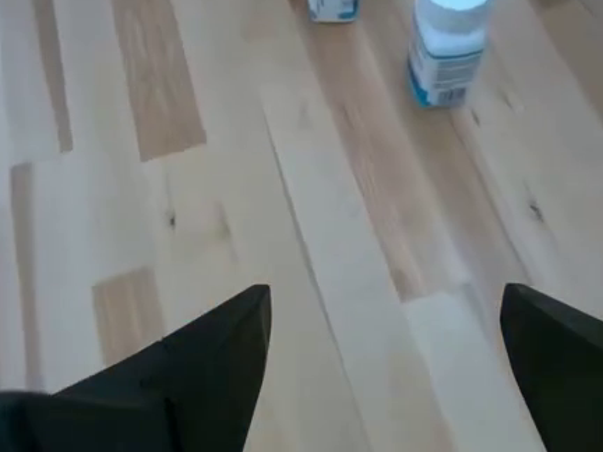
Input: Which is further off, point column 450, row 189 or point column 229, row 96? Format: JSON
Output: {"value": "point column 229, row 96"}
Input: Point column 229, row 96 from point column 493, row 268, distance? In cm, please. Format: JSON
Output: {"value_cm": 21.7}
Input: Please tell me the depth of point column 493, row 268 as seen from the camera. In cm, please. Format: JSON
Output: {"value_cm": 26.8}
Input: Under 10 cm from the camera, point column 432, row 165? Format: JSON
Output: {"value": false}
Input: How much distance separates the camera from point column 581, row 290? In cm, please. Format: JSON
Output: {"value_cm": 25.6}
